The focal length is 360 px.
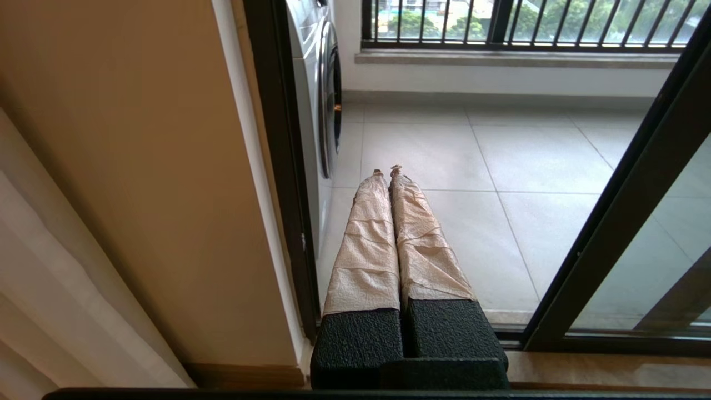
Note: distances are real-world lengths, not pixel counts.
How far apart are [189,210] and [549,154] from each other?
1759 millimetres

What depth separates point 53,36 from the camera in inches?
16.30

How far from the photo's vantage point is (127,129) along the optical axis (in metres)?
0.488

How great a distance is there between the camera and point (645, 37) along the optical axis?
6.544 feet

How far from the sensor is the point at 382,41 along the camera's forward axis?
214.3 cm

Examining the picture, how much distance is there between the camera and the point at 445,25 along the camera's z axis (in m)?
2.063

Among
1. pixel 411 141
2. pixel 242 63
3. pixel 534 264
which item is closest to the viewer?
pixel 242 63

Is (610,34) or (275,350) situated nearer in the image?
(275,350)

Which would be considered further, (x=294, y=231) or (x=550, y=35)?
(x=550, y=35)

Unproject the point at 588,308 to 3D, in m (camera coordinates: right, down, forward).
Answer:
(0.607, 0.275, 0.934)

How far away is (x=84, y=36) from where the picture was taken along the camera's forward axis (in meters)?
0.413

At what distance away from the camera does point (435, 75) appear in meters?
2.097

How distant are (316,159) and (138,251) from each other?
19.97 inches

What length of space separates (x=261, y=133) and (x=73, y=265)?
347 millimetres

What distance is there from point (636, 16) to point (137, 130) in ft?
8.204

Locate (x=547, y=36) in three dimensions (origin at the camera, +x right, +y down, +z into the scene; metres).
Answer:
(1.093, -0.960, 2.043)

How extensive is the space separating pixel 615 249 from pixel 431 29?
1.748m

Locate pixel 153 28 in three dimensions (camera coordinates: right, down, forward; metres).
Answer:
(-0.232, -0.200, 0.404)

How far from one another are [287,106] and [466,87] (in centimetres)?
182.0

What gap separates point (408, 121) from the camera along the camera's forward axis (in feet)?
6.968

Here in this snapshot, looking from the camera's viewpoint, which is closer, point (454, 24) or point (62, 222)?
point (62, 222)

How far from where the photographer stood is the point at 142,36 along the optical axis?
1.346ft

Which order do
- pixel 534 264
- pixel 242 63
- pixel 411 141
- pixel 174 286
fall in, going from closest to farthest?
pixel 242 63
pixel 174 286
pixel 534 264
pixel 411 141
